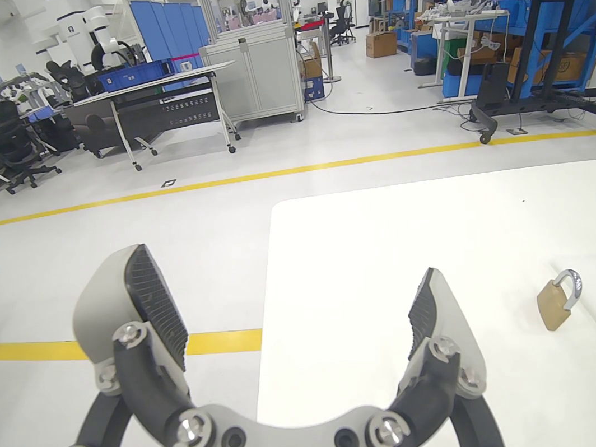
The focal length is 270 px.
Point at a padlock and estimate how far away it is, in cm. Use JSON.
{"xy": [553, 304], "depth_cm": 26.3}
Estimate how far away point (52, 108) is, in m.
4.083
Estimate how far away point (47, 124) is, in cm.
405.7
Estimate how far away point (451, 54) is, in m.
2.561
